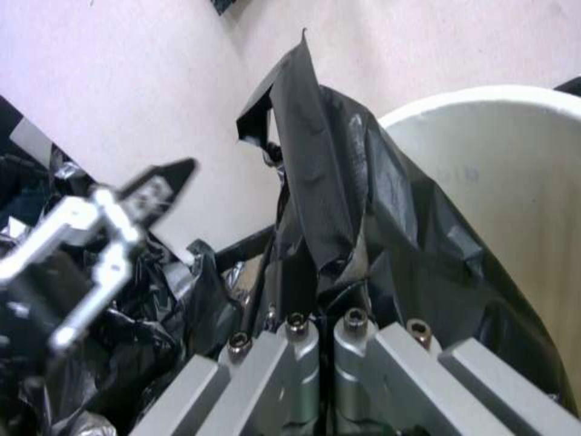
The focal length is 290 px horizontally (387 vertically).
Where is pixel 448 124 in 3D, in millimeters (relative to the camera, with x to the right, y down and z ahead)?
(157, -72, 292)

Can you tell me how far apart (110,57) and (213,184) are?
24.6 cm

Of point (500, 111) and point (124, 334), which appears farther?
point (124, 334)

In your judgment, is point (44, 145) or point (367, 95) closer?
point (367, 95)

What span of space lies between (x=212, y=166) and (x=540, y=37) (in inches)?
22.15

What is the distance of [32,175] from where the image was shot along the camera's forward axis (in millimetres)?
876

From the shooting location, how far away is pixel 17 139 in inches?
33.52

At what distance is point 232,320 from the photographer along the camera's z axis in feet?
2.092

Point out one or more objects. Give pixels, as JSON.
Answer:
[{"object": "bag", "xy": [339, 182]}]

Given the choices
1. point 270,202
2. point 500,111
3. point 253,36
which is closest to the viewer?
point 500,111

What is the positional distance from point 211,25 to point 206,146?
0.181 metres

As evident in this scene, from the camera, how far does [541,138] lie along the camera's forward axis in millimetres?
247

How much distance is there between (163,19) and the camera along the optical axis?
0.436m

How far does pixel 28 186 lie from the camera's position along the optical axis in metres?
0.869

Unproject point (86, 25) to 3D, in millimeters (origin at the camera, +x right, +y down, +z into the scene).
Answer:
(-312, -224, 448)

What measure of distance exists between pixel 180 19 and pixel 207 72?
2.74 inches

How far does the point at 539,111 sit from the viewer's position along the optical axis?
0.238m

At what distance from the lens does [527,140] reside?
0.257 metres
